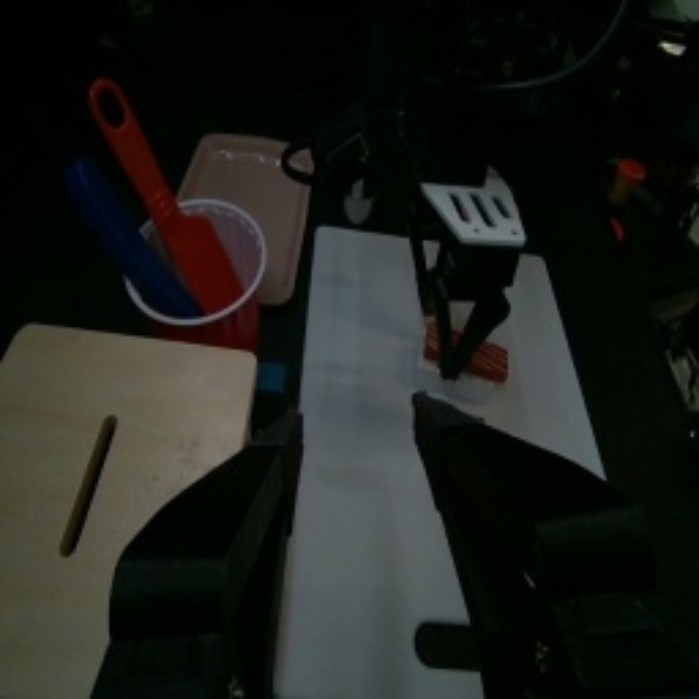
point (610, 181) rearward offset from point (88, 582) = 25.2 inches
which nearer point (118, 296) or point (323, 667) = point (323, 667)
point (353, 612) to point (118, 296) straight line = 11.8 inches
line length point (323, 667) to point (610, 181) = 34.1 inches
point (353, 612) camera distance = 11.5 inches
